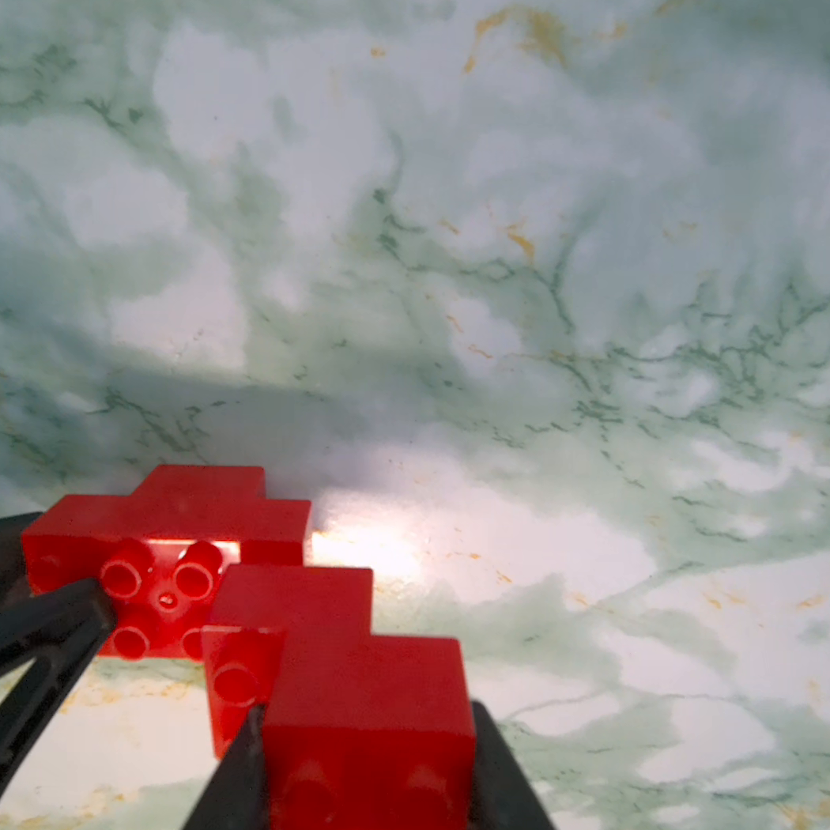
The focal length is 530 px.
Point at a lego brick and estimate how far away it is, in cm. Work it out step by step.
Pixel: (370, 713)
Edges: (267, 769), (471, 771)
Apparent size = √((471 - 267)² + (771 - 769)²) = 204 px
True size ≈ 3.0 cm
Depth = focal length × true size / apparent size = 530 × 3.0 / 204 = 7.8 cm
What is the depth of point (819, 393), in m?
0.145
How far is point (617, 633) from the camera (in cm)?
16.9
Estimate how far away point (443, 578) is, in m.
0.164
